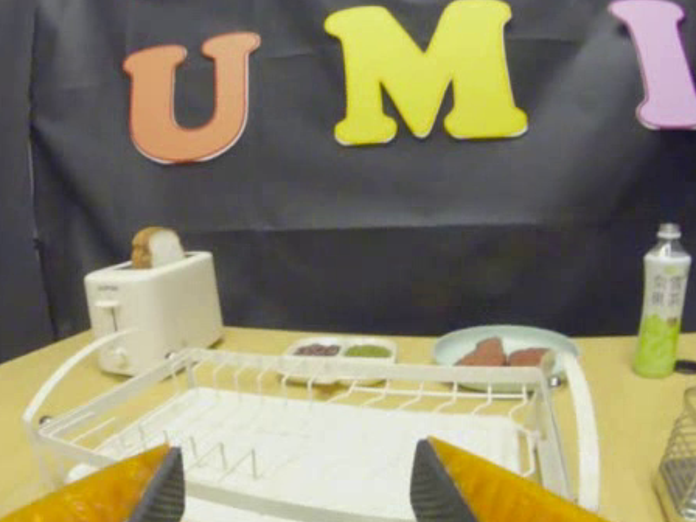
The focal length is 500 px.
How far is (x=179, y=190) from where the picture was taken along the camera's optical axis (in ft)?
3.130

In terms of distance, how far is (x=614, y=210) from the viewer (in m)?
0.796

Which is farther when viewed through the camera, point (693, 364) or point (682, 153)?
point (682, 153)

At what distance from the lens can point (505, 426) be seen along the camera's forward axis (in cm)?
46.6

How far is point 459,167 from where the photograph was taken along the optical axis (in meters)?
0.845

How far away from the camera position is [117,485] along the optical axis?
110mm

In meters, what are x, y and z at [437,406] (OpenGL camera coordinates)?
(0.102, -0.185, -0.533)

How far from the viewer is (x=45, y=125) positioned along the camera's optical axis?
940 millimetres

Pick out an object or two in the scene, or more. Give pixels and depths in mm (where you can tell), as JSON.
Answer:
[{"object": "green bottle", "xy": [662, 303], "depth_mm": 543}, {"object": "small dish", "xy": [339, 351]}, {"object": "white toaster", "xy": [153, 306], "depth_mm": 612}, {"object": "white dish rack", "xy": [305, 438], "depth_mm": 462}]

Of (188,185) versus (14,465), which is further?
(188,185)

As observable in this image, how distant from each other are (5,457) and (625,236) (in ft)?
3.181

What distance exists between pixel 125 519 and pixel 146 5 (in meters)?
1.165

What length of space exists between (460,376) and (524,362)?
0.211 m

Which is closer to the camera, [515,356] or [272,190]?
[515,356]

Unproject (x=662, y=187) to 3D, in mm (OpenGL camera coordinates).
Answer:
(577, 150, -770)

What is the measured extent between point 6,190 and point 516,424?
1075 millimetres

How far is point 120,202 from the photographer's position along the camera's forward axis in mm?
977

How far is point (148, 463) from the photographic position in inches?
5.02
